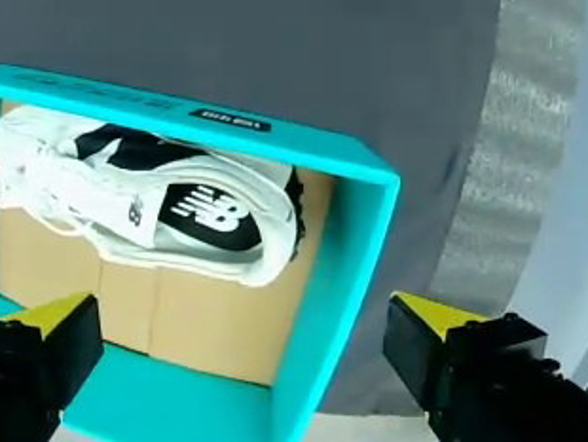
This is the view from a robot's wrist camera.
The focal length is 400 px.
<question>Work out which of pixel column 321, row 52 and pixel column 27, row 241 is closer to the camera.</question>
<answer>Pixel column 321, row 52</answer>
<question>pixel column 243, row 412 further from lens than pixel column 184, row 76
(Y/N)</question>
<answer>Y</answer>
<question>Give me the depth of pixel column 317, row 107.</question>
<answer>34.2cm</answer>
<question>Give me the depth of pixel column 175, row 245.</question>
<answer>30.8cm</answer>
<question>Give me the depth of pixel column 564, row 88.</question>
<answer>34.5cm</answer>
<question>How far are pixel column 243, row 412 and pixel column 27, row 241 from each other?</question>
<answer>30.0cm</answer>
